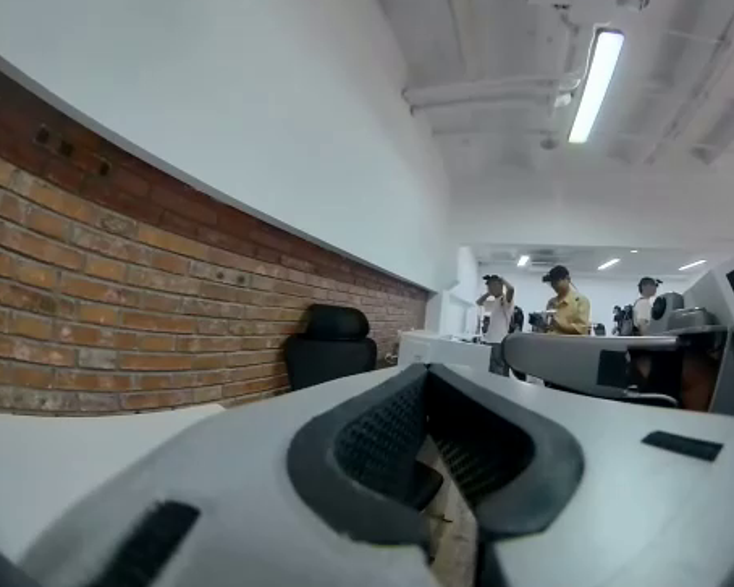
Order the point at (403, 159) and the point at (518, 141) by distance to the camera: which is closest?
A) the point at (518, 141)
B) the point at (403, 159)
Answer: B
Order the point at (317, 270) and the point at (576, 382) by distance to the camera: which is closest?
A) the point at (576, 382)
B) the point at (317, 270)
Answer: A
Order the point at (320, 312) and the point at (597, 270) by distance to the camera: which is closest?
A) the point at (320, 312)
B) the point at (597, 270)
Answer: A
Is distance camera to the point at (232, 149) smaller than 3.5 ft?
A) No
B) Yes
Answer: B
Checking: how far is the point at (518, 141) from the point at (403, 159)?
A) 2.0 ft
B) 5.7 ft
C) 3.4 ft
D) 9.6 ft
Answer: B
